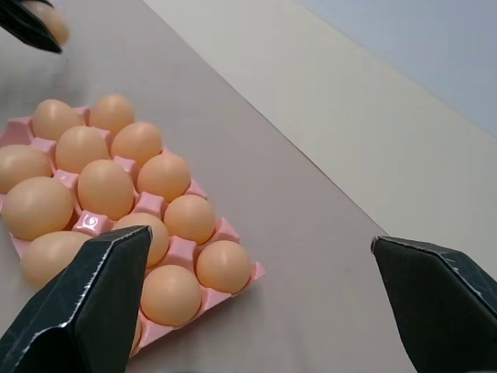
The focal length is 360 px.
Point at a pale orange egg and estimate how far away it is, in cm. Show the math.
Location: (81, 146)
Edges: (55, 160), (102, 137)
Apparent size = √((102 - 55)² + (160 - 137)²) = 52 px
True size ≈ 4.2 cm
Depth = focal length × true size / apparent size = 360 × 4.2 / 52 = 29.1 cm
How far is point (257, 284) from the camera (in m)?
0.295
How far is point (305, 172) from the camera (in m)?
0.413
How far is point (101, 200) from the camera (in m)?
0.265
